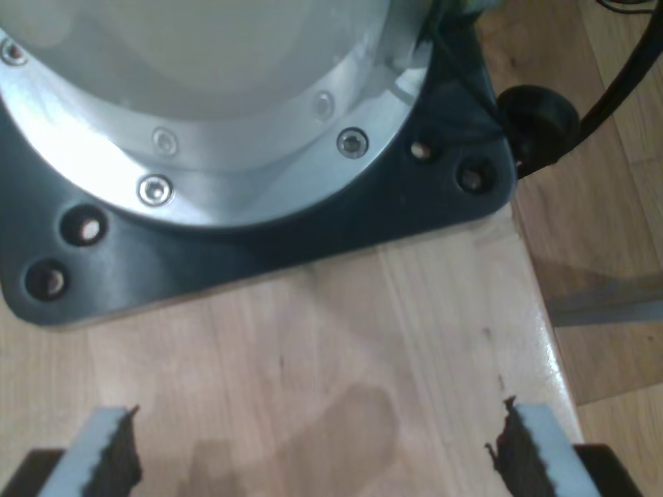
The spot at pixel column 189, row 126 is farther from the camera than the spot at pixel column 146, row 40 by 2.8 centimetres.
Of the wooden table at column 311, row 352 and the spot at pixel column 162, row 75, the camera is closer to the spot at pixel column 162, row 75.
The Euclidean distance from the spot at pixel column 593, row 83 to the wooden table at column 311, row 352 measures 99.2 centimetres.
The spot at pixel column 518, row 291 is farther from the camera than the spot at pixel column 41, row 44 by 10.1 centimetres.
